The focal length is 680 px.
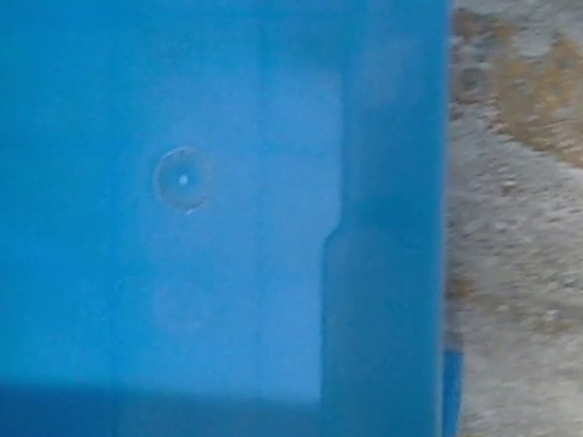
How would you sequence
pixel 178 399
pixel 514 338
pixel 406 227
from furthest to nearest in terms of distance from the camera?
pixel 178 399 → pixel 514 338 → pixel 406 227

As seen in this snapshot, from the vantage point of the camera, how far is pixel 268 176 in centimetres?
17.4

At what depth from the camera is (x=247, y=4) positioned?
6.89 inches

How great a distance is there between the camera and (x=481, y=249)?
6.50 inches

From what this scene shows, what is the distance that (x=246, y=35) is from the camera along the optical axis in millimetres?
176

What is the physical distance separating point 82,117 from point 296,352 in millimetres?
84

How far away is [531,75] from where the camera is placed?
0.525ft

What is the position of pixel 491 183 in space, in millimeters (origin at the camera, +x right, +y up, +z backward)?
(50, 9, -164)

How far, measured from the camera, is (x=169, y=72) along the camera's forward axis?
0.597 feet

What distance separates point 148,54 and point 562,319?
0.413 feet

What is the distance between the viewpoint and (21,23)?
193mm

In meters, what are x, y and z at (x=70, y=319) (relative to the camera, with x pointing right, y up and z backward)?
(-0.059, -0.027, -0.194)

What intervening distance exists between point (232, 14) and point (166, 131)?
3.5 centimetres

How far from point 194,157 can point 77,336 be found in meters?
0.059

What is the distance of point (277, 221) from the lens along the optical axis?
174mm

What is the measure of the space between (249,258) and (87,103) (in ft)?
0.198

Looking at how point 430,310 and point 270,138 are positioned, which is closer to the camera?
point 430,310

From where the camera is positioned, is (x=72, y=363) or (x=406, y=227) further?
(x=72, y=363)

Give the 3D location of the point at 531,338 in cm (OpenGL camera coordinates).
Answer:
(6.0, -3.0, -16.4)

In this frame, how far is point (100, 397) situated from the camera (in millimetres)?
192

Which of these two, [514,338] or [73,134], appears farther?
[73,134]

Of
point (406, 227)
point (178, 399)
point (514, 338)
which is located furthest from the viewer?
point (178, 399)

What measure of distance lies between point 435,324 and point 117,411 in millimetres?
149
